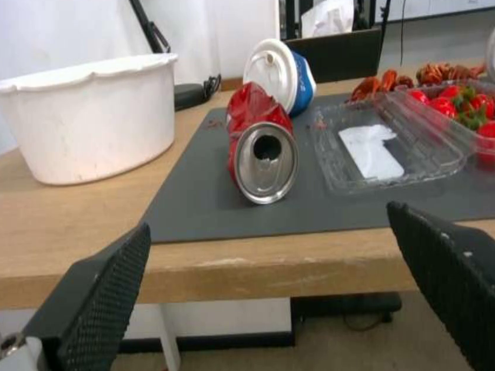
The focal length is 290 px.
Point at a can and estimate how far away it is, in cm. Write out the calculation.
Pixel: (263, 149)
Endpoints: (261, 87), (264, 204)
Apparent span = sqrt((264 - 261)^2 + (204 - 87)^2) = 117 px
Actual span ≈ 10.6 cm
Depth = focal length * actual span / apparent span = 290 * 10.6 / 117 = 26.3 cm
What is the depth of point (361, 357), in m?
1.011
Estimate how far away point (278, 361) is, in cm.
103.9
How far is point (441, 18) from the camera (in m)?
2.371
